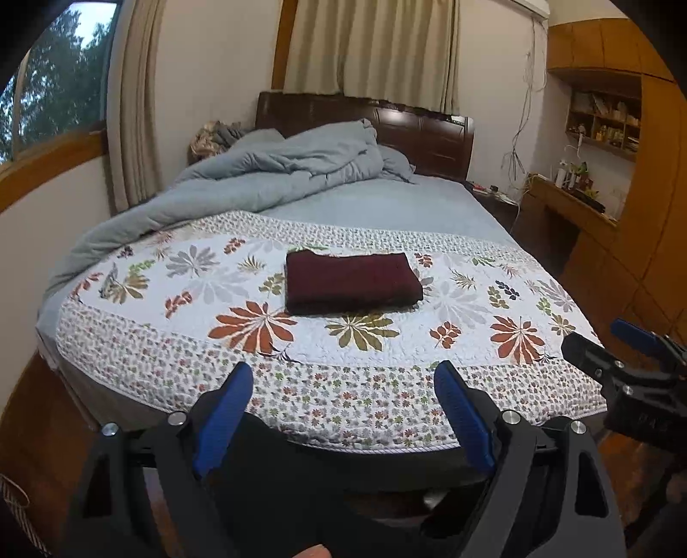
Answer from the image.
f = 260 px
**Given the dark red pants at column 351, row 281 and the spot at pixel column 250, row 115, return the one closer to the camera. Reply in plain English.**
The dark red pants at column 351, row 281 and the spot at pixel column 250, row 115 differ in depth, and the closer of them is the dark red pants at column 351, row 281.

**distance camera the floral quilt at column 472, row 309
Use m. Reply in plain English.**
The floral quilt at column 472, row 309 has a depth from the camera of 0.636 m.

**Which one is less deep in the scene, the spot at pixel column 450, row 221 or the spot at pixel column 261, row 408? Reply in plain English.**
Between the spot at pixel column 450, row 221 and the spot at pixel column 261, row 408, the one more in the foreground is the spot at pixel column 261, row 408.

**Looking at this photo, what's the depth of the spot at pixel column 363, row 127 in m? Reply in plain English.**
The spot at pixel column 363, row 127 sits 1.544 m from the camera.

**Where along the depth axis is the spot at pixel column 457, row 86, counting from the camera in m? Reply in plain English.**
The distance between the camera and the spot at pixel column 457, row 86 comes out to 1.510 m.

